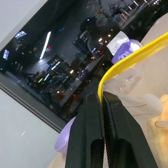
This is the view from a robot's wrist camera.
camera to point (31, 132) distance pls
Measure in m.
0.723 m
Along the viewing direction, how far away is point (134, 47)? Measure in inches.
22.6 in
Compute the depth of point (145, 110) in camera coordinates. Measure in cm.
13.6 cm
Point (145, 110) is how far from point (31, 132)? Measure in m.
0.716 m
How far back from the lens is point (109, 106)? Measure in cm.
7.6 cm
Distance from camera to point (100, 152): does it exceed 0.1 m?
no
